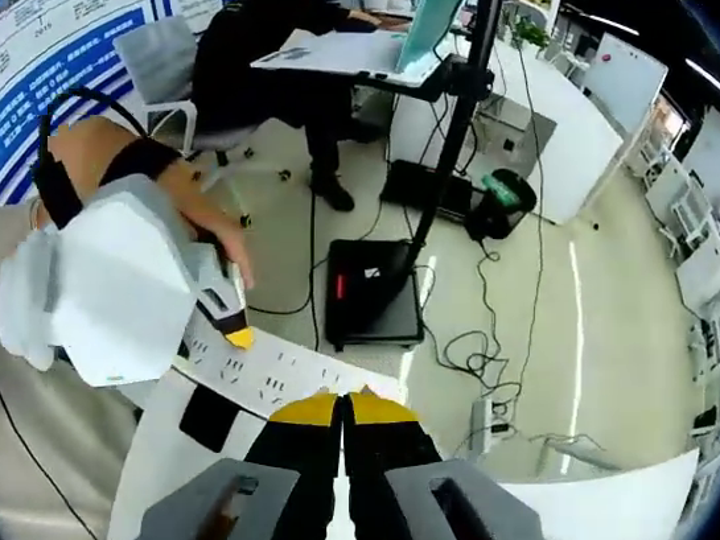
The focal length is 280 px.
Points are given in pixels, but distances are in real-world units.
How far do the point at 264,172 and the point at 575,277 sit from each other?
1877 mm

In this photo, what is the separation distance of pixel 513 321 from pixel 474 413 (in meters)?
0.451

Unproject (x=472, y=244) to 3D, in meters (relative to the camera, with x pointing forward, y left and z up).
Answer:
(1.284, -0.551, 0.121)

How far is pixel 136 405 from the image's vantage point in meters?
0.271

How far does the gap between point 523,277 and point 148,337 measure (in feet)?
4.712

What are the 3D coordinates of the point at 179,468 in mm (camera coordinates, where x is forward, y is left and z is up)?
(168, 164, -187)

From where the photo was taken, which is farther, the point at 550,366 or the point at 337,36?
the point at 550,366

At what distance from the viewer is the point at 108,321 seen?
6.4 cm

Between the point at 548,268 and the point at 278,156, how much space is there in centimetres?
167.0

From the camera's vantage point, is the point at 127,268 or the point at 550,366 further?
the point at 550,366

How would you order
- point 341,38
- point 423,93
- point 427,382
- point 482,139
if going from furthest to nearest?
point 482,139 → point 427,382 → point 341,38 → point 423,93

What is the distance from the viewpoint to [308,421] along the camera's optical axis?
7.6 cm

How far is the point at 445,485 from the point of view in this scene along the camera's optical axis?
51 mm

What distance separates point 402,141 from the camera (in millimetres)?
1390

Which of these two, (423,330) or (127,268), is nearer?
(127,268)

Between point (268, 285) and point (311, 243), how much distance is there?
0.263m

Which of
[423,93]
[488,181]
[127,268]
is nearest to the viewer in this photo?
[127,268]

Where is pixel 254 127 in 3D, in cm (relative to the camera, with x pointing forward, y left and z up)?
(93.1, 40.7, 56.1)

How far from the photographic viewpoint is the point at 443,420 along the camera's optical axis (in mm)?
860

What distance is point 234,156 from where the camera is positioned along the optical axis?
1504 millimetres

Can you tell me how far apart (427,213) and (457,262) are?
62.0 cm

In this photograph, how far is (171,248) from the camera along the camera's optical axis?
0.277ft

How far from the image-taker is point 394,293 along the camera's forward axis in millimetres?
1034
